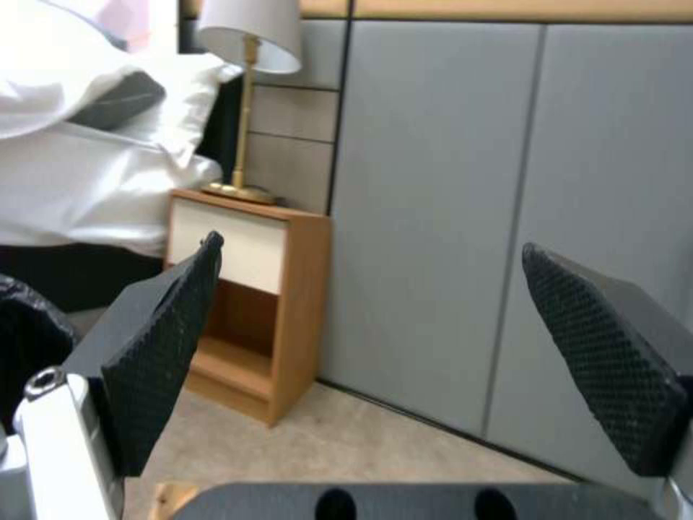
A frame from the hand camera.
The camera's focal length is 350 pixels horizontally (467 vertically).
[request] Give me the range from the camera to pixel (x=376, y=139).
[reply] About 43.7 inches.
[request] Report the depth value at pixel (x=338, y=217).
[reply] About 45.8 inches.
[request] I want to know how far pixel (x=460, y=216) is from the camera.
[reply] About 40.9 inches.
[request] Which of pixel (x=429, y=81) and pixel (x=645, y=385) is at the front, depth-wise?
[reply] Pixel (x=645, y=385).
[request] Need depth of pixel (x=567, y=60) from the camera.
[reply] About 36.4 inches.
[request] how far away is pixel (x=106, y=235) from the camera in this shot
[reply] About 33.2 inches.
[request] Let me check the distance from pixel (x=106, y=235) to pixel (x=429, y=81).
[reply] About 36.4 inches.
